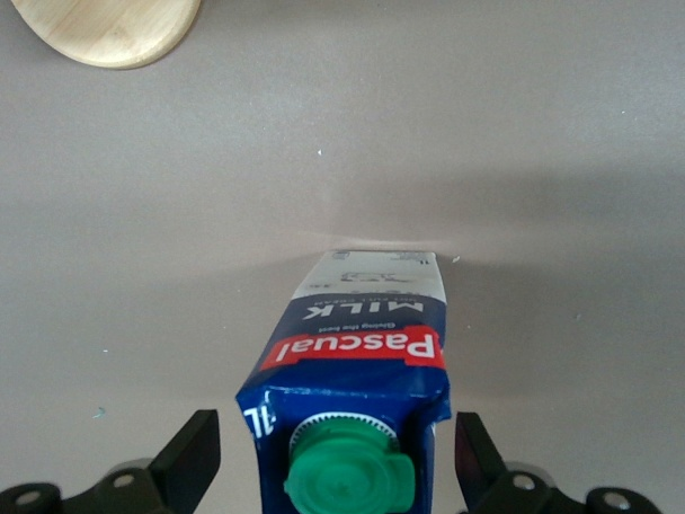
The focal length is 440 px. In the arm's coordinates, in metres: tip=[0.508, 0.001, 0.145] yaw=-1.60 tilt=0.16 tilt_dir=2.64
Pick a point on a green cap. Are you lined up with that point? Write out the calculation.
Green cap: at (349, 478)
Spot straight below the gripper: (336, 440)
Offset right in the image ~ 0.010 m
Offset up in the image ~ 0.019 m, ignoring height (the point only appears below the landing spot because of the viewpoint)
Image right, in the arm's axes = (cos(yaw), sin(yaw)) = (cos(-1.60), sin(-1.60)) = (-0.029, -1.000)
Image up, in the arm's axes = (-sin(yaw), cos(yaw)) = (1.000, -0.029)
Move = offset right * image right + offset up * image up = 0.010 * (-0.029, -1.000) + 0.019 * (1.000, -0.029) = (0.019, -0.011) m
Goal = tip + move = (0.508, 0.001) + (0.019, -0.011) = (0.527, -0.010) m
Length of the move = sqrt(0.019**2 + (-0.011)**2) = 0.022 m
Lined up (within 0.02 m)? 0.022 >= 0.02, so no
